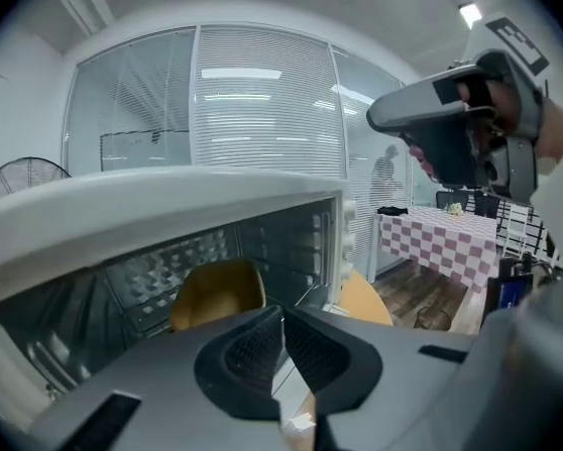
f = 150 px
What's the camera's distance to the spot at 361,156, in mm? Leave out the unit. 1158
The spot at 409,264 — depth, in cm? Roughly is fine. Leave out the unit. 164
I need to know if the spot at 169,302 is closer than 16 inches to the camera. yep
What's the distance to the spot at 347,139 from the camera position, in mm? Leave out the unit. 1079
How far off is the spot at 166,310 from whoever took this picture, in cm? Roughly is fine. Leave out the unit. 24
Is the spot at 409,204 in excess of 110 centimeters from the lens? yep
